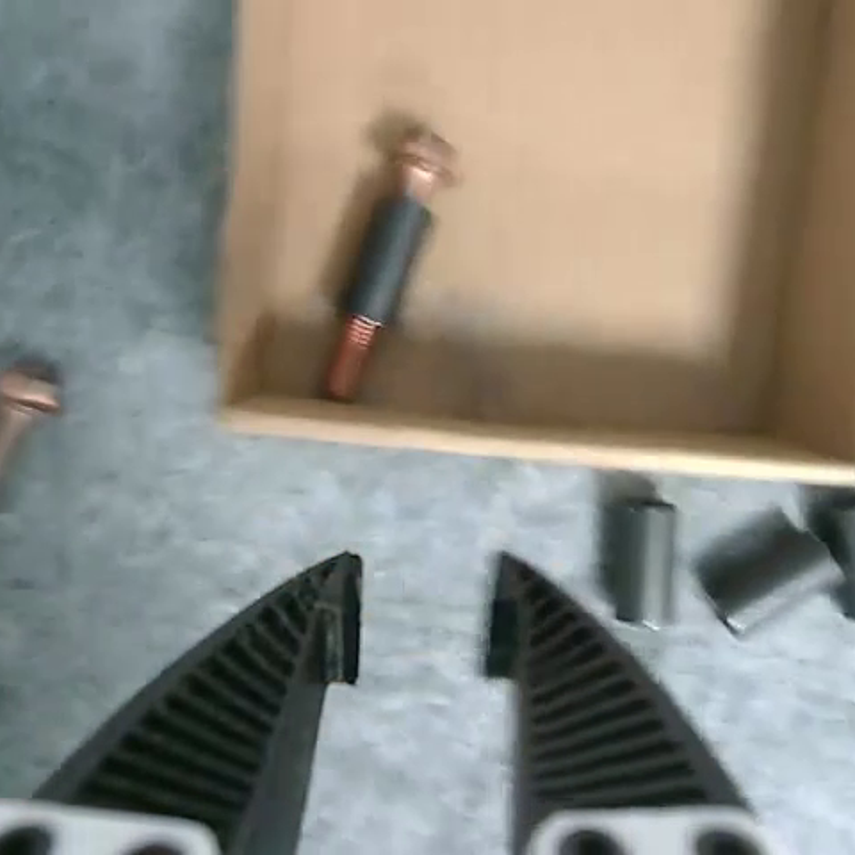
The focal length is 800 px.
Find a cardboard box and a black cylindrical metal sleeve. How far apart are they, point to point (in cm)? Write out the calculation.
Cardboard box: pixel (654, 284), depth ≈ 22.9 cm
Black cylindrical metal sleeve: pixel (399, 221), depth ≈ 21.2 cm
Difference across the image ≈ 7.3 cm
Depth difference = 22.9 - 21.2 = 1.7 cm
Total distance = √(difference across the image² + depth difference²) = √(7.3² + 1.7²) = 7.5 cm
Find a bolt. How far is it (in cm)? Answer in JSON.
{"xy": [24, 390], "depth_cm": 22.0}
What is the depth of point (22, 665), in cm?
23.8
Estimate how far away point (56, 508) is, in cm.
23.4
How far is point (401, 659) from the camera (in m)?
0.239
